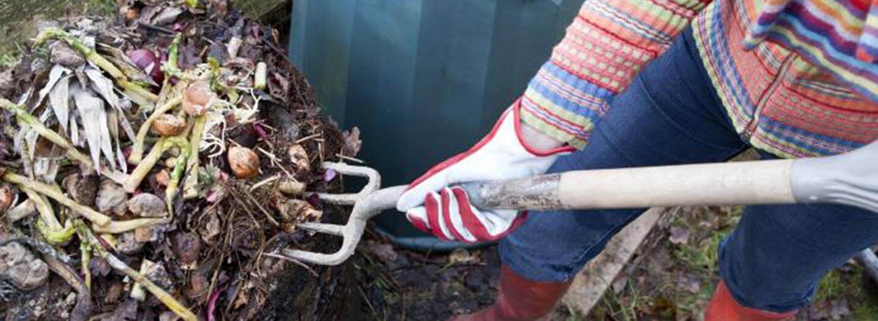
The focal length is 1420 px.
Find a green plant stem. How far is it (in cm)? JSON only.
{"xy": [95, 60], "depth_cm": 192.3}
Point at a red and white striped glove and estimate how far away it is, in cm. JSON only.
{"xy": [470, 167], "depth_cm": 171.1}
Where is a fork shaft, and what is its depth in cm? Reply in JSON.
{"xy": [642, 186], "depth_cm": 156.0}
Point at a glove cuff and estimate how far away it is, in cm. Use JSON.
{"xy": [520, 139], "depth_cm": 165.9}
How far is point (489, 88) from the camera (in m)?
2.32
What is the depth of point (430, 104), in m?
2.33
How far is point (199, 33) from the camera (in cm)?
210.3
